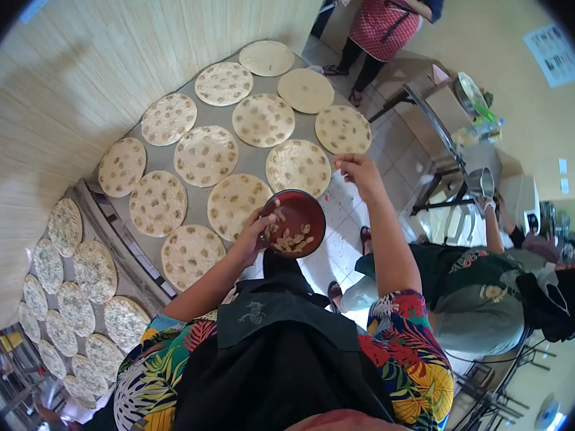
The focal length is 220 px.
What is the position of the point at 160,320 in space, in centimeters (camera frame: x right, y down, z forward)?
(-22.7, 18.5, 31.4)

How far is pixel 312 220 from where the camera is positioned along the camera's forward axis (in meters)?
0.509

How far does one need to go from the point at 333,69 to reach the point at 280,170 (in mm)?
1321

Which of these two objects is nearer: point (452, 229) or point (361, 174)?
point (361, 174)

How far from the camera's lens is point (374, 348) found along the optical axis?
21.7cm

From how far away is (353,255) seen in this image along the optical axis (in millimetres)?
1473

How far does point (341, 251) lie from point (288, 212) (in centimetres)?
103.1

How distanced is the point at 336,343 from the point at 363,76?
179.3cm

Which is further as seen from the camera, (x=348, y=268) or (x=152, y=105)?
(x=348, y=268)

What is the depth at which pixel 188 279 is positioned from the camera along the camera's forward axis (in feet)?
1.914

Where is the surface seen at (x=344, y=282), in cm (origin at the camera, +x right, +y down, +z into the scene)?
(39.9, 46.2, 145.0)

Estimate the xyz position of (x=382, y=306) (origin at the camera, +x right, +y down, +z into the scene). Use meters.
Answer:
(0.173, 0.162, 0.346)

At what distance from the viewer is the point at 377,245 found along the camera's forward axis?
1.334ft

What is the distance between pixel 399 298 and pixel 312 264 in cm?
107.3

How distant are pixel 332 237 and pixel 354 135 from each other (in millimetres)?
846

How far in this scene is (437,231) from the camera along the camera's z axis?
154.2 cm

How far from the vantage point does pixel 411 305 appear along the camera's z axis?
30.7 cm

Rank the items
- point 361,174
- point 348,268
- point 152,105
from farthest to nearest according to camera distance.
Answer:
point 348,268
point 152,105
point 361,174

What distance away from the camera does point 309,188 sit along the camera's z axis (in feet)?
2.185

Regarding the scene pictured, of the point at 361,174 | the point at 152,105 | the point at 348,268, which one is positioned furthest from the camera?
the point at 348,268

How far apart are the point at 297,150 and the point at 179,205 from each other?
1.300 ft

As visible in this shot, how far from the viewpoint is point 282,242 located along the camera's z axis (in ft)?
1.619
